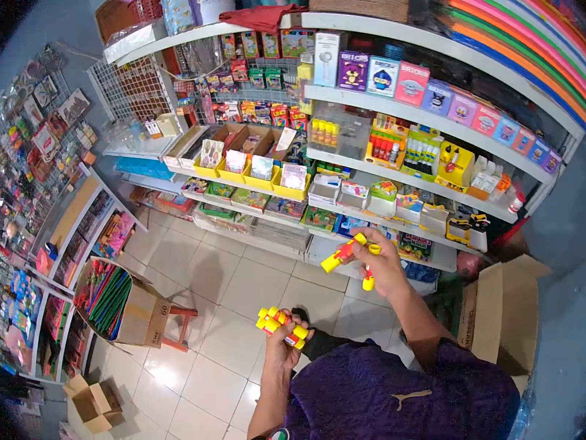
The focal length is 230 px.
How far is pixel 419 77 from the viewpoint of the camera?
434 millimetres

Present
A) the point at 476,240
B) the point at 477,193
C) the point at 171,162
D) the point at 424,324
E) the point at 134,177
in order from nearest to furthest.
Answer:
1. the point at 424,324
2. the point at 477,193
3. the point at 476,240
4. the point at 171,162
5. the point at 134,177

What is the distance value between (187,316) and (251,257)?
0.641 meters

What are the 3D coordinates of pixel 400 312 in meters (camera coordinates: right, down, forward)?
(0.199, 0.172, 0.363)

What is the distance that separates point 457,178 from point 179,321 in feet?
6.132

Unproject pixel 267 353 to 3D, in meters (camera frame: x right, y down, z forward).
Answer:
(-0.057, 0.285, 0.422)

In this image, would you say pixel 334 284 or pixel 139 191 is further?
pixel 139 191

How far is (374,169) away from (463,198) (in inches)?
13.98

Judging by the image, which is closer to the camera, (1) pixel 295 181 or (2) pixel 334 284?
(1) pixel 295 181

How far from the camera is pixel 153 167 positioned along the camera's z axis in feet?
4.399

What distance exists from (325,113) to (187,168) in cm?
81.1

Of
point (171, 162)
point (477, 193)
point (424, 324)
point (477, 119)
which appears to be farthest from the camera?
point (171, 162)

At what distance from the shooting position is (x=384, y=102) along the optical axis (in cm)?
50.0

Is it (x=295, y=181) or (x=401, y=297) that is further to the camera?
(x=295, y=181)

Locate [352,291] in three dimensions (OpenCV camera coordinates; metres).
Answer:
(0.416, 0.508, 1.503)

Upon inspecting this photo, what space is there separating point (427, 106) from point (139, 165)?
1.817m

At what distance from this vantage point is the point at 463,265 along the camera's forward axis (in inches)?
38.01

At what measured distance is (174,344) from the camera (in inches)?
47.87

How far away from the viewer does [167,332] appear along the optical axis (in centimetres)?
127.5

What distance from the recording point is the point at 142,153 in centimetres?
123.3

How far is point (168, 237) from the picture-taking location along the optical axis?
1782 millimetres

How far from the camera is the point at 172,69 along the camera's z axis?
42.37 inches

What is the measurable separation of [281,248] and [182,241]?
883mm
